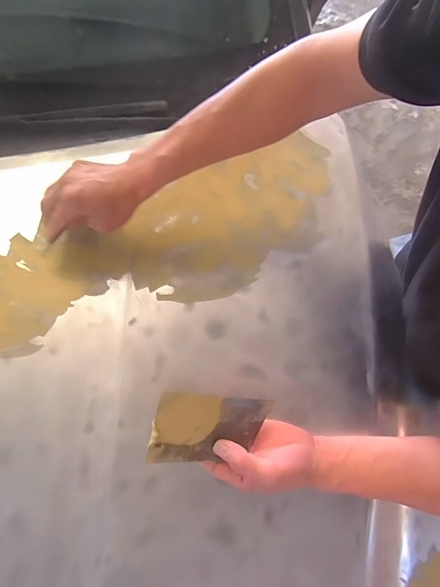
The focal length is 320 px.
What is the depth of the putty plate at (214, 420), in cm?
36.0
